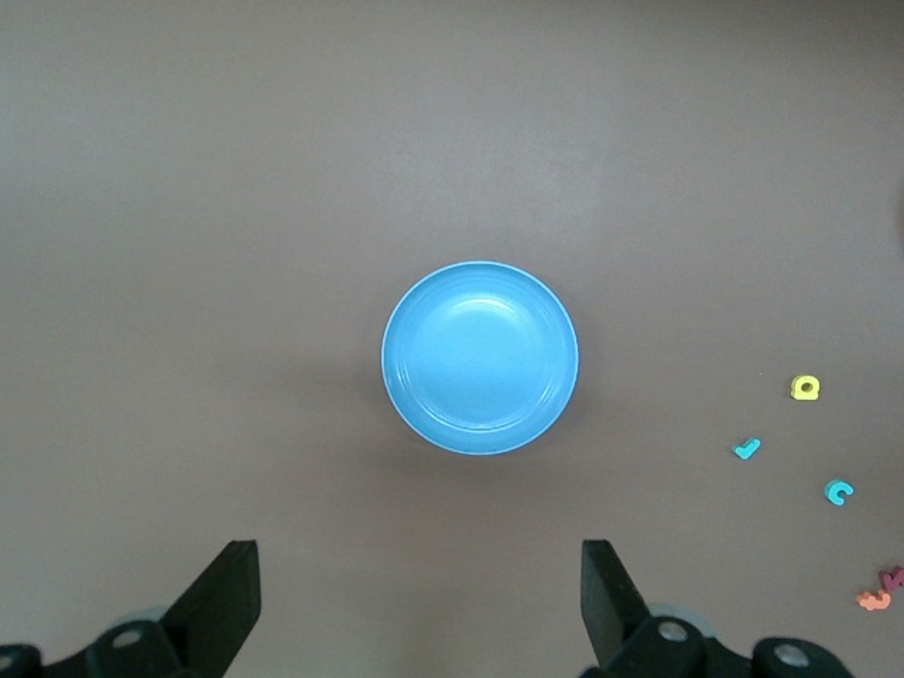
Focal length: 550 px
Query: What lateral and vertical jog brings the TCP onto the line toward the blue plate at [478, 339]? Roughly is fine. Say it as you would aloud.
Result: Right: three centimetres, then up: three centimetres.
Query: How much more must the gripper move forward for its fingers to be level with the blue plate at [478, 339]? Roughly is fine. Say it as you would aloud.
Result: Forty-one centimetres.
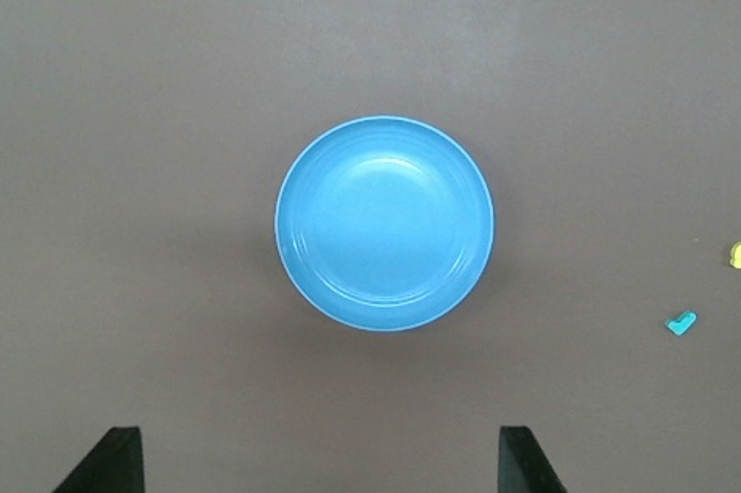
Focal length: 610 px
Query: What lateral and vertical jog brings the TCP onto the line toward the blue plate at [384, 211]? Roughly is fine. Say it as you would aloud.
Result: Right: three centimetres, then up: three centimetres.
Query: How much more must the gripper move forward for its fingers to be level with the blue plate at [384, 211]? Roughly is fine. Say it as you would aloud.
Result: Forty centimetres.
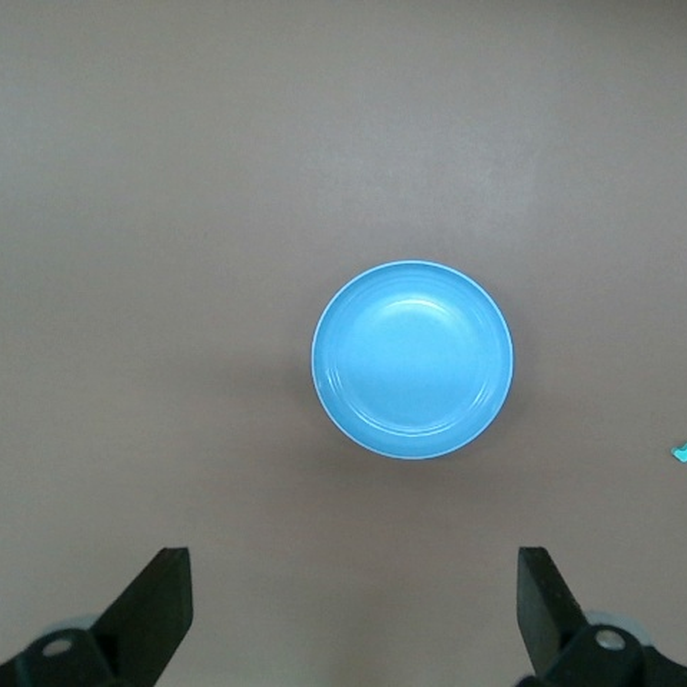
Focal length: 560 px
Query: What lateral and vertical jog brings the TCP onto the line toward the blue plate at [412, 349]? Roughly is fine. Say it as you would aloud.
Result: Right: three centimetres, then up: three centimetres.
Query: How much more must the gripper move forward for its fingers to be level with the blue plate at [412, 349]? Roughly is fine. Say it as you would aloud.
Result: Forty centimetres.
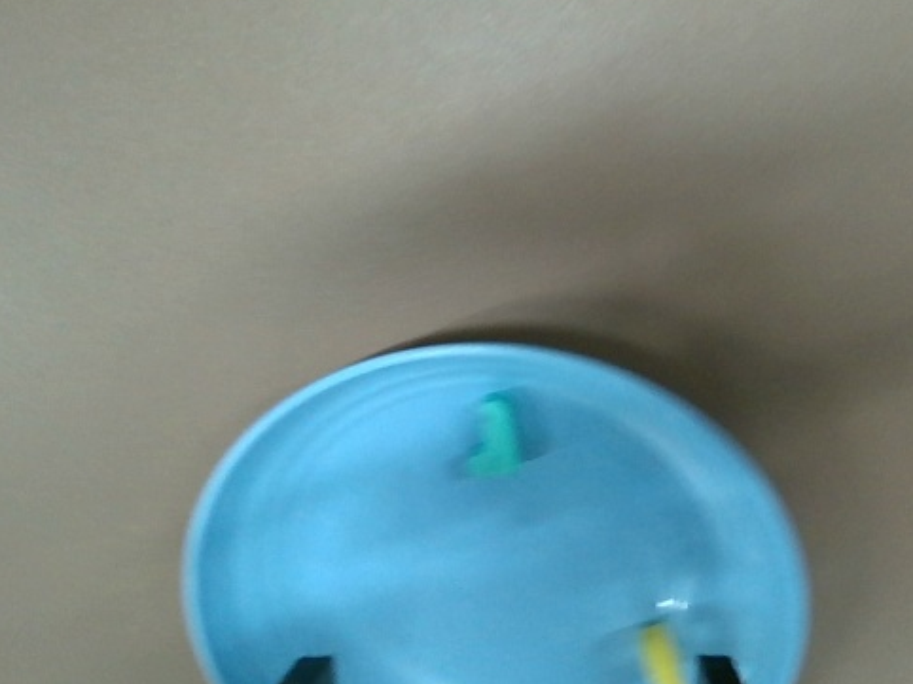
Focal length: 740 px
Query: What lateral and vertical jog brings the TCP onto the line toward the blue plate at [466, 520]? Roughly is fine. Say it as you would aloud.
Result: Left: two centimetres, then up: two centimetres.
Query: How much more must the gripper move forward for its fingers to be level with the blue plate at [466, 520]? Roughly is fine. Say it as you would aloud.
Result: Eight centimetres.
